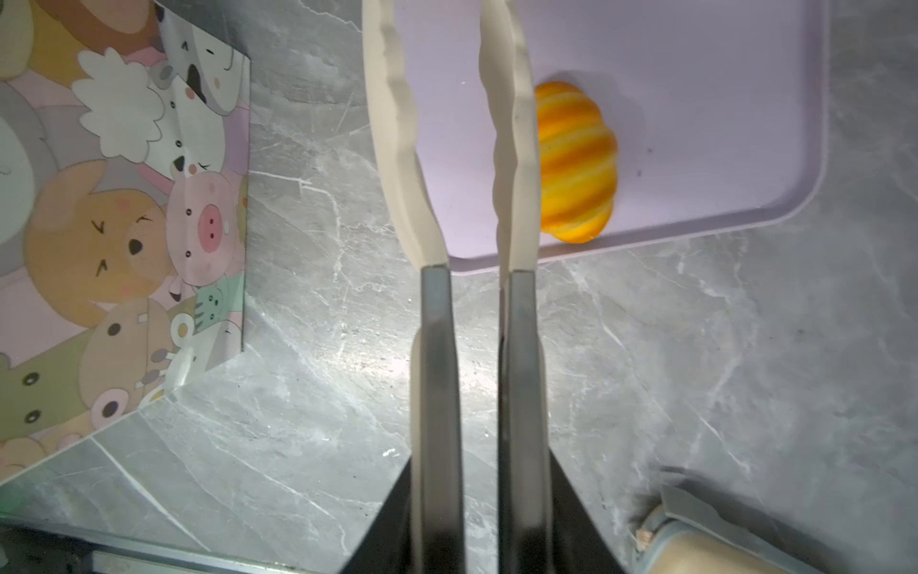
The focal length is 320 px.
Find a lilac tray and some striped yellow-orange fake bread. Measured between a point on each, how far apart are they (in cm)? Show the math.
Lilac tray: at (703, 76), depth ≈ 20.7 cm
Striped yellow-orange fake bread: at (578, 146), depth ≈ 18.1 cm
Gap in the image plane ≈ 10.3 cm
Depth gap = 20.7 - 18.1 = 2.6 cm
Total distance = sqrt(gap in the image plane^2 + depth gap^2) = sqrt(10.3^2 + 2.6^2) = 10.6 cm
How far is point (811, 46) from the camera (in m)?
0.199
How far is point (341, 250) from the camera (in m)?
0.242
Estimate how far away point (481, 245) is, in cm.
23.3
